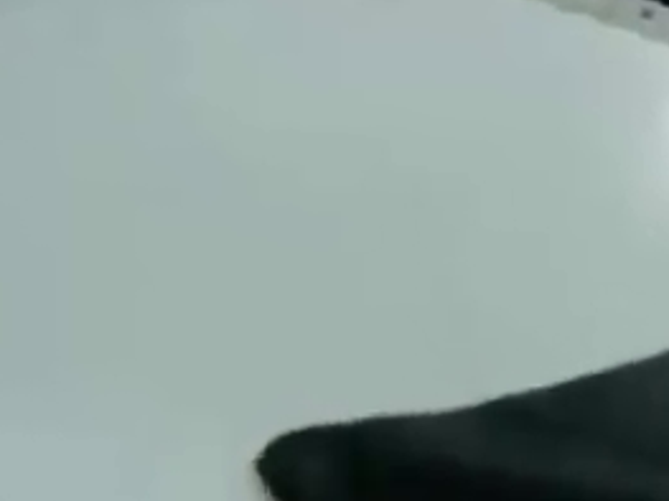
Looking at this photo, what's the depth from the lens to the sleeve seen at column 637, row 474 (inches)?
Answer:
I'd estimate 5in.
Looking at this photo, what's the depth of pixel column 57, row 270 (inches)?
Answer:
I'd estimate 7in.
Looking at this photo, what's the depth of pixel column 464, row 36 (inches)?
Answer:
I'd estimate 20in.
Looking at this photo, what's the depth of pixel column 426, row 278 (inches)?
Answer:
I'd estimate 8in.
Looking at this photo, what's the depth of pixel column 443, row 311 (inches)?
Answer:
I'd estimate 7in.
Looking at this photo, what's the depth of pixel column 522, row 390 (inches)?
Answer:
I'd estimate 6in.
